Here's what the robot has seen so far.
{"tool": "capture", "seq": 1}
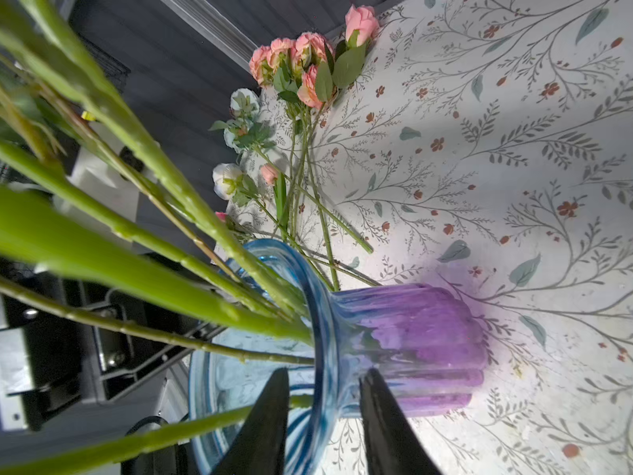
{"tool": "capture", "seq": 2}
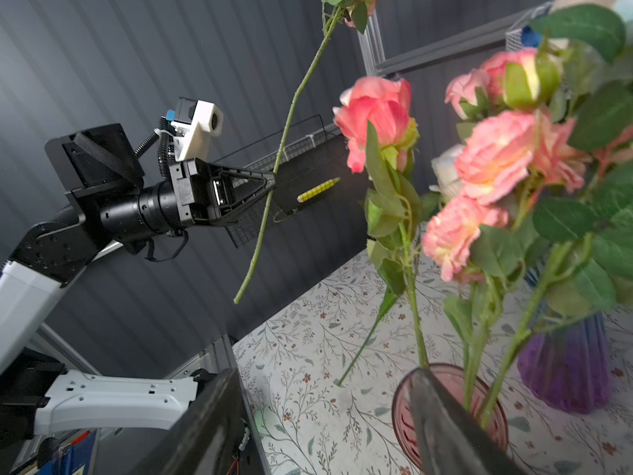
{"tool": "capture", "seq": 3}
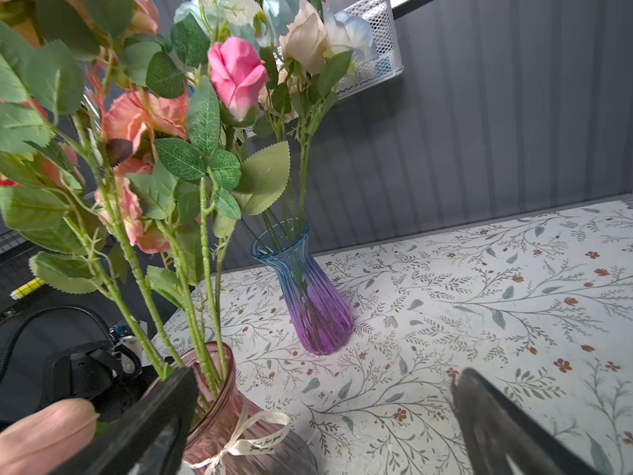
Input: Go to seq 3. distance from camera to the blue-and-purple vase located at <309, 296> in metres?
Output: 0.433 meters.
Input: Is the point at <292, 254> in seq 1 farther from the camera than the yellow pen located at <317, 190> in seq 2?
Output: Nope.
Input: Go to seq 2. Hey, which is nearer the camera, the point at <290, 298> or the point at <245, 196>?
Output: The point at <245, 196>.
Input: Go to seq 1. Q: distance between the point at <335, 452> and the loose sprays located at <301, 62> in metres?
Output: 0.566 meters.
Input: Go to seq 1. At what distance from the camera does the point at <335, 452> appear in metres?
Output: 0.317 meters.
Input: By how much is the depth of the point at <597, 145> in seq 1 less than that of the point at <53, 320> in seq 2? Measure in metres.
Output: 0.403 meters.
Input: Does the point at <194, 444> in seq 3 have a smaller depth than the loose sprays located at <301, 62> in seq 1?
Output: Yep.
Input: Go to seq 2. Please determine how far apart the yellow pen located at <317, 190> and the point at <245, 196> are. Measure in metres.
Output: 0.332 meters.
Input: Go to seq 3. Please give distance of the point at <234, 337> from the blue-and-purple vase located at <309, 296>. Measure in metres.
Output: 0.292 meters.
